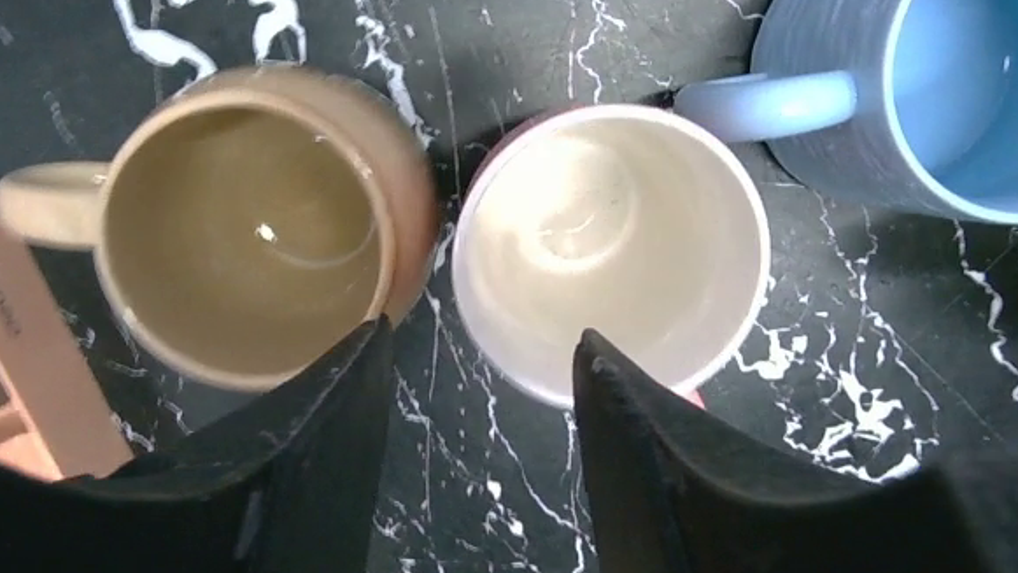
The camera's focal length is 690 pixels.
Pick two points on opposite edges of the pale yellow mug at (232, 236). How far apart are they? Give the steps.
Real size: about 10.0 cm
Opposite edges: (108, 296), (419, 147)
Apparent size = sqrt((419 - 108)^2 + (296 - 147)^2) = 345 px
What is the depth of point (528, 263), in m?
0.272
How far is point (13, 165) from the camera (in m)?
0.273
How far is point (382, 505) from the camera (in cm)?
30.7
